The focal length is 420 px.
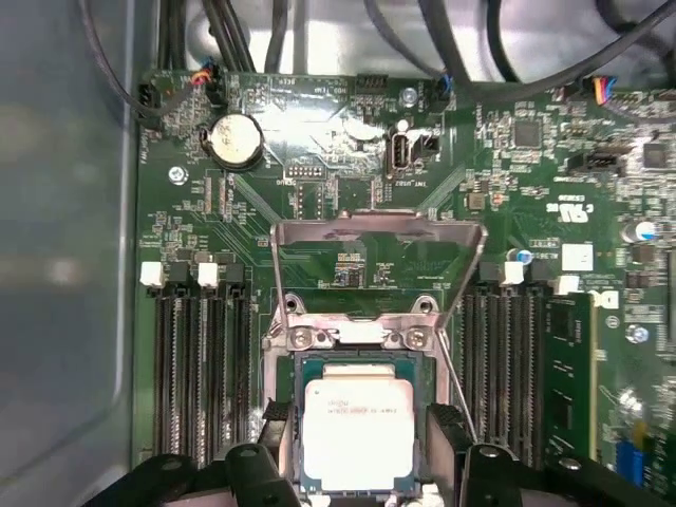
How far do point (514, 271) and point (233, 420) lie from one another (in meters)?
0.126

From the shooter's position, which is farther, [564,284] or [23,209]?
[564,284]

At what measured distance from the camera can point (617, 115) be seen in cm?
18.3

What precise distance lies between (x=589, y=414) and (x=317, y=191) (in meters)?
0.131

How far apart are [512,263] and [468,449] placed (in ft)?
0.255

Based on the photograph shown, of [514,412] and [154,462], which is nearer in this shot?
[154,462]

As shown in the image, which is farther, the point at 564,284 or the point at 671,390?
the point at 671,390

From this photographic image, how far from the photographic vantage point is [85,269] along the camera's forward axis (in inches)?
5.45

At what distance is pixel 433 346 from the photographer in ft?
0.569

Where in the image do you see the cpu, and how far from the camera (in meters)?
(359,428), 0.166 meters

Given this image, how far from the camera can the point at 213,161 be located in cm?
17.4

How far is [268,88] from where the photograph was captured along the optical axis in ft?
0.576

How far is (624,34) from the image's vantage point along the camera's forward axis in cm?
17.4

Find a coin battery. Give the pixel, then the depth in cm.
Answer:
[235,141], 16.8 cm

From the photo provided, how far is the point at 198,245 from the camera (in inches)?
6.79

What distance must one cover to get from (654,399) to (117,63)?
262 mm

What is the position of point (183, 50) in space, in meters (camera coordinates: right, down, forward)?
(-0.070, -0.096, 0.190)

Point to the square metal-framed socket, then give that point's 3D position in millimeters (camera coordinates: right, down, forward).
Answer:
(359, 336), at (9, 31, 169)

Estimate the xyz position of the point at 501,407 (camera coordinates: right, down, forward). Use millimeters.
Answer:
(69, 62, 174)

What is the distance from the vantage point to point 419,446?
0.168 metres
